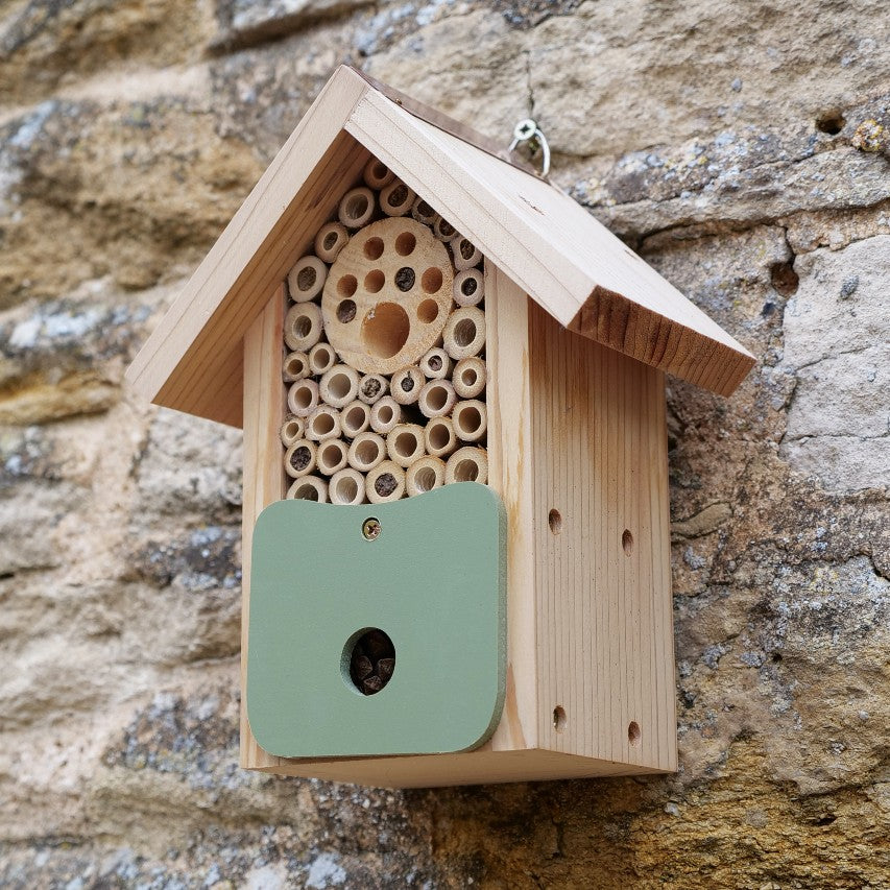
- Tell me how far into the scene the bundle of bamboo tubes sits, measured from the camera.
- Approx. 26.7 in
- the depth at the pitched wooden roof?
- Approx. 25.6 in
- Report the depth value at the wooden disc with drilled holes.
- Approx. 27.2 in
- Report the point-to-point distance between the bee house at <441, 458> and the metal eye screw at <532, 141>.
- Approx. 7.0 in
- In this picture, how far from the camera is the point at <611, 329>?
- Approx. 25.0 in
